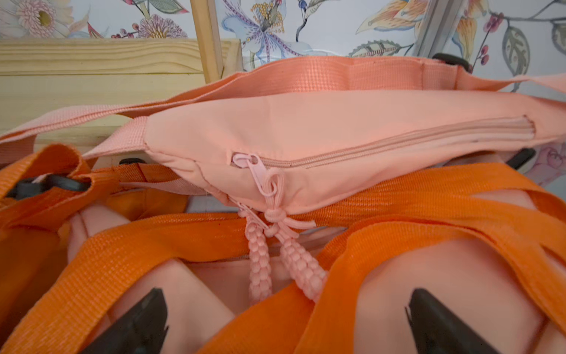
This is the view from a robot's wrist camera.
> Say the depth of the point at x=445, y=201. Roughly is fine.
15 cm.
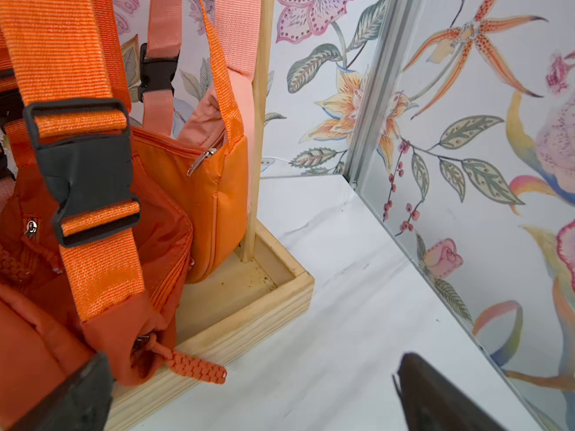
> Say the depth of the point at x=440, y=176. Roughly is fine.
47 cm.
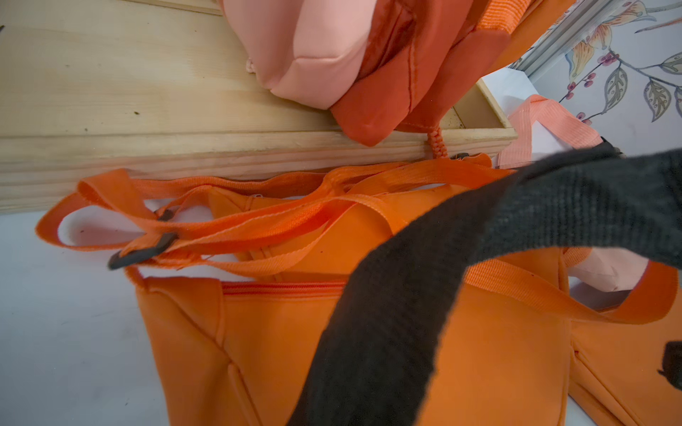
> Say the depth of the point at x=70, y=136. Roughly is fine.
18 cm.
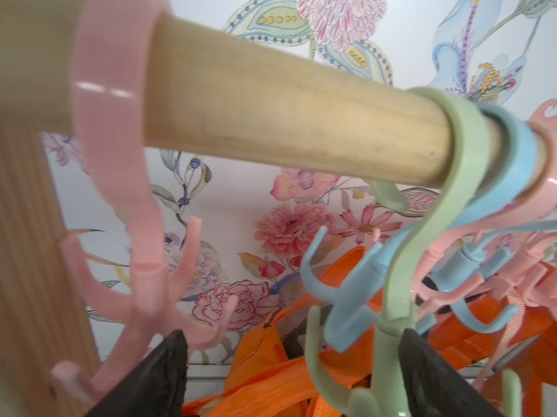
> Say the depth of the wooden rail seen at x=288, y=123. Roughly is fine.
6 cm.
